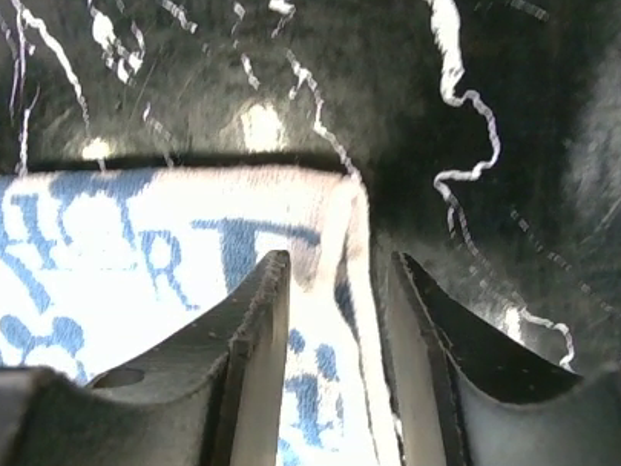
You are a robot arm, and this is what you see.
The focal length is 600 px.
Operator: 0.033 metres forward along the gripper axis — would that still leave it short of the towel located at 65,270?
Robot: no
Operator: State the lateral offset of the towel located at 65,270 with respect to the gripper tips.
Robot: left by 0.082 metres
